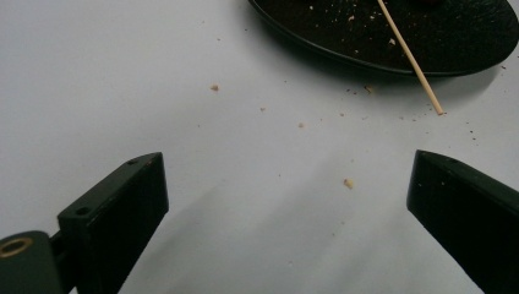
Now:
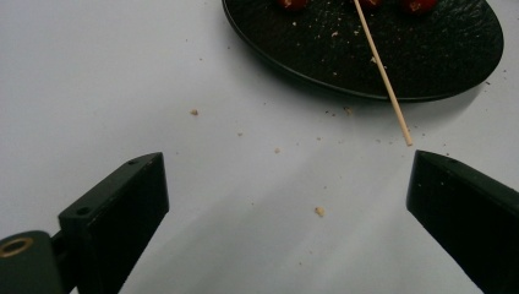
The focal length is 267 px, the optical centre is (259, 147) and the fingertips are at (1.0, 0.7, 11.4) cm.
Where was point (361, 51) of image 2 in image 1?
[379, 34]
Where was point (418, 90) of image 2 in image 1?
[440, 66]
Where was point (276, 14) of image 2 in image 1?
out of view
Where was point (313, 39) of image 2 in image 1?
[331, 22]
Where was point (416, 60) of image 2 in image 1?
[434, 43]
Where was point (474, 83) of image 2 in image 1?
[495, 61]
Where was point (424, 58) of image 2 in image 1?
[441, 41]
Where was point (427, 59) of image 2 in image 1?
[445, 42]
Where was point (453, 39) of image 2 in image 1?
[468, 25]
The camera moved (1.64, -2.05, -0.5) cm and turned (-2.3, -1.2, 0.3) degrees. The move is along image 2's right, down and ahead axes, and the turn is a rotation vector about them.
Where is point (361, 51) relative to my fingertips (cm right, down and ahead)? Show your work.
Same point in image 1: (379, 34)
Lens distortion: small
Without the rotation = (379, 34) rotated by (2.3, 1.2, -0.3) degrees = (387, 19)
Shift in y = 19 − 51 = -32 px
Pixels from centre = 19 − 147 = -128 px
Depth = (focal length × move down − pixels from centre × move ahead) ÷ shift = (267 × (-2.05) − (-128) × (-0.5)) ÷ (-32) = (-547.35 − 64) ÷ (-32) = -611.35 ÷ (-32) = 19.1 cm
Right of the camera = (x − centre x) × depth ÷ focal length = (361 − 259) × 19.1 ÷ 267 = 7.3 cm
Down from the camera = (y − centre y) × depth ÷ focal length = (51 − 147) × 19.1 ÷ 267 = -6.9 cm
From the fingertips = (right, down, depth) − fingertips = (7.3, -6.9, 19.1) − (1.0, 0.7, 11.4) = (6.3, -7.6, 7.7) cm
Would the fingertips close on that exact spot? no
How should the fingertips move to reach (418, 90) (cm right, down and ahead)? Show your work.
Same point in image 1: (440, 66)
Lens distortion: small
Without the rotation = (440, 66) rotated by (2.3, 1.2, -0.3) degrees = (450, 52)
Shift in y = 52 − 90 = -38 px
Pixels from centre = 52 − 147 = -95 px
Depth = (focal length × move down − pixels from centre × move ahead) ÷ shift = (267 × (-2.05) − (-95) × (-0.5)) ÷ (-38) = (-547.35 − 47.5) ÷ (-38) = -594.85 ÷ (-38) = 15.7 cm
Right of the camera = (x − centre x) × depth ÷ focal length = (418 − 259) × 15.7 ÷ 267 = 9.3 cm
Down from the camera = (y − centre y) × depth ÷ focal length = (90 − 147) × 15.7 ÷ 267 = -3.4 cm
From the fingertips = (right, down, depth) − fingertips = (9.3, -3.4, 15.7) − (1.0, 0.7, 11.4) = (8.3, -4.1, 4.3) cm
Would the fingertips close on that exact spot? no
